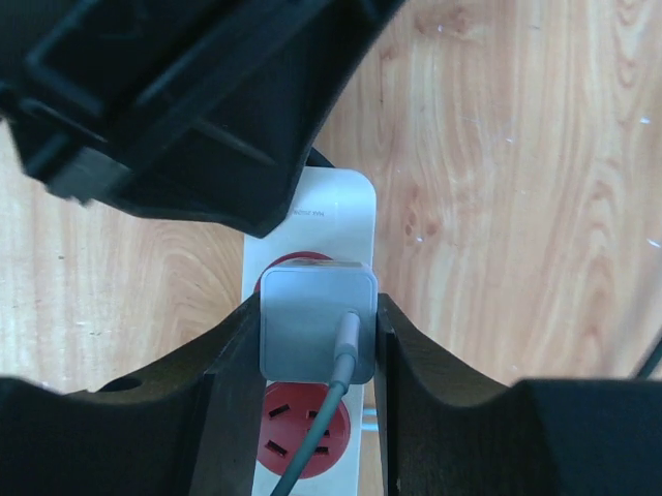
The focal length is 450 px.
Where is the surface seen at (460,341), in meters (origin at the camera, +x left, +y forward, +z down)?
(-0.065, 0.220, 0.046)

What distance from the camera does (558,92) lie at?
0.700 ft

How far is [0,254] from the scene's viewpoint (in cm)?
16.2

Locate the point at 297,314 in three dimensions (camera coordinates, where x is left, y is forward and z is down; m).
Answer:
(0.009, 0.120, 0.018)

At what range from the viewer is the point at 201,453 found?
0.07 metres

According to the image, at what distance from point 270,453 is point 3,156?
0.453 ft

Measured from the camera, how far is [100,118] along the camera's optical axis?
6.7cm

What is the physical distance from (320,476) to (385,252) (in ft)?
0.31

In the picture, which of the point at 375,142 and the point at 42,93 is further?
the point at 375,142

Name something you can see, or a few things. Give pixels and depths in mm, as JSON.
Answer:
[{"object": "white cube plug", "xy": [308, 331], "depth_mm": 120}]

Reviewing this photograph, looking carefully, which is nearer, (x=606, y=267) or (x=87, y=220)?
(x=87, y=220)

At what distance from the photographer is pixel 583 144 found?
0.22 meters

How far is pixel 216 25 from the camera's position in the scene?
65 millimetres

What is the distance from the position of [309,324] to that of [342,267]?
0.02 metres

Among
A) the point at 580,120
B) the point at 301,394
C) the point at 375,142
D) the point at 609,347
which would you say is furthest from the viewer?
the point at 609,347

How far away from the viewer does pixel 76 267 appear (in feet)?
0.55

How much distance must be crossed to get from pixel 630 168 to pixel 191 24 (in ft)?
0.81

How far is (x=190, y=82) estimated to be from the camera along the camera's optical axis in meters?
0.07
